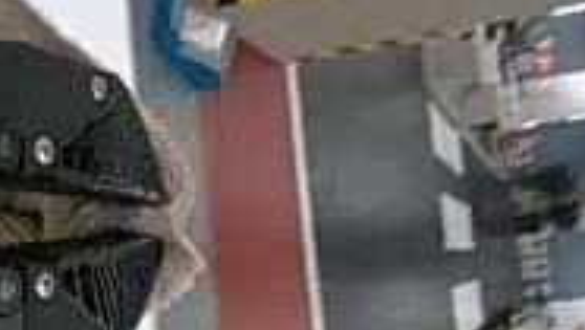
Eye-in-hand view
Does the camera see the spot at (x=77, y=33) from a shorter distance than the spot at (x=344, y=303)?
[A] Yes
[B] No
[A] Yes
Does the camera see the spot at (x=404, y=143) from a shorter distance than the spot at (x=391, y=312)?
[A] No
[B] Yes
[A] No
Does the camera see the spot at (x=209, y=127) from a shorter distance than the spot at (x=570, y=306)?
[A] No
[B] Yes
[B] Yes
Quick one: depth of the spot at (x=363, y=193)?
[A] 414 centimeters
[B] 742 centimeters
[A] 414 centimeters
